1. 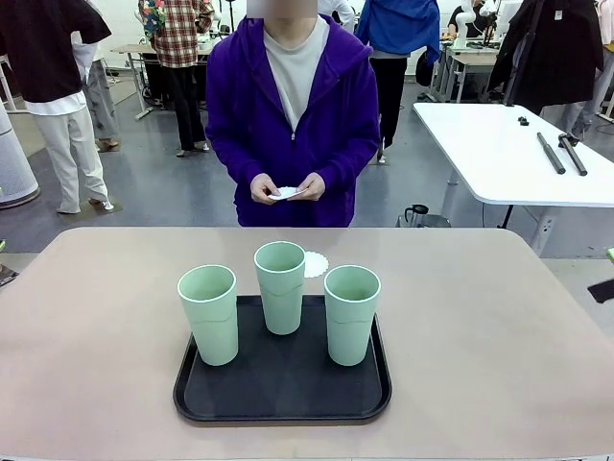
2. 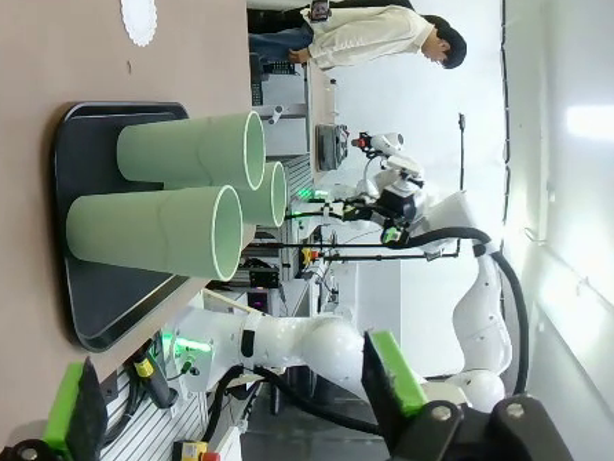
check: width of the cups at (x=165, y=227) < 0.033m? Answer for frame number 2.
No
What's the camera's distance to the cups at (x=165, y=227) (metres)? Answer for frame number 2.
0.417m
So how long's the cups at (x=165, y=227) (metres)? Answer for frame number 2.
0.171m
